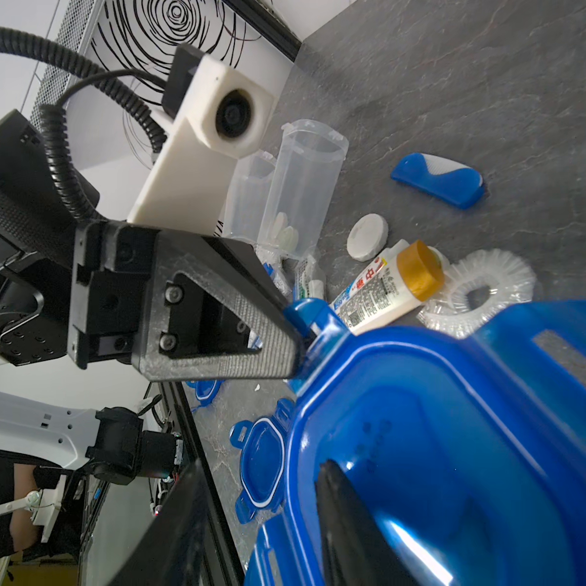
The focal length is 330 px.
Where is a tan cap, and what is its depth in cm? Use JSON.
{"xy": [419, 265], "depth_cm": 23.5}
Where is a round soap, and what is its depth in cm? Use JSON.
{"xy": [366, 239], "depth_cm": 32.6}
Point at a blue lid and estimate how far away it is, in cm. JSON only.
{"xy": [256, 438], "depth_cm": 37.9}
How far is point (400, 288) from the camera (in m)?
0.24
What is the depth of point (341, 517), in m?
0.07
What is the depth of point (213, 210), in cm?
17.7
